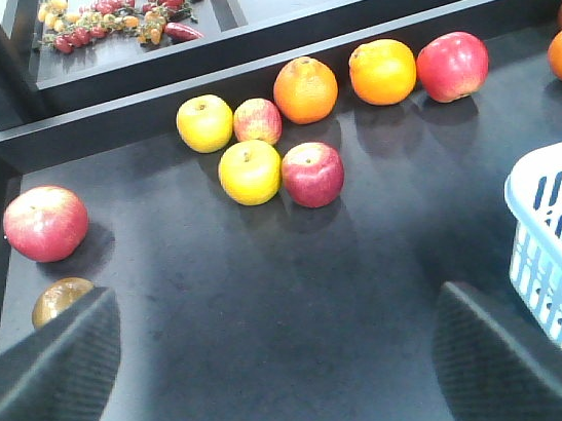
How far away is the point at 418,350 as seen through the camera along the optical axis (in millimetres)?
507

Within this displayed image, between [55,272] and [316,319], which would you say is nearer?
[316,319]

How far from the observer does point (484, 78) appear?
0.697 metres

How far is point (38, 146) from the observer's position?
749mm

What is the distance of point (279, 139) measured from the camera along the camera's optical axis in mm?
742

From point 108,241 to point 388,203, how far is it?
36.1 cm

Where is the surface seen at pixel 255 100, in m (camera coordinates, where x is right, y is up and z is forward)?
(-0.036, 0.155, 0.711)

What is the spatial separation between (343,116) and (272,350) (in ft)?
1.236

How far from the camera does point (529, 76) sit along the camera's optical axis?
29.57 inches

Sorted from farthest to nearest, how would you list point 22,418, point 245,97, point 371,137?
point 245,97 > point 371,137 > point 22,418

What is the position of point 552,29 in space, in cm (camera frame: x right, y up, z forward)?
(43.4, 29.1, 81.6)

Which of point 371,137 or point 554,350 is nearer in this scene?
point 554,350

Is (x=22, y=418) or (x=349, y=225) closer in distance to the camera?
(x=22, y=418)

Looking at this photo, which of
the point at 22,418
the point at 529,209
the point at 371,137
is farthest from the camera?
the point at 371,137

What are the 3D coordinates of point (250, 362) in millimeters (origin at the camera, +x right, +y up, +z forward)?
(-31, -154, 523)

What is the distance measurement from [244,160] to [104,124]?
0.843 feet

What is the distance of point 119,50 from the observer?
3.231ft

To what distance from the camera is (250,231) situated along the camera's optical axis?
636mm

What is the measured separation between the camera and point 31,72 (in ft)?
3.176

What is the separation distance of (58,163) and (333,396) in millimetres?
544

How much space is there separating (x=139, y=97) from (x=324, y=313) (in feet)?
1.399

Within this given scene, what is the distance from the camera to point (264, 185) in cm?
62.8

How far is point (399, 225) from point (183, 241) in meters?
0.266
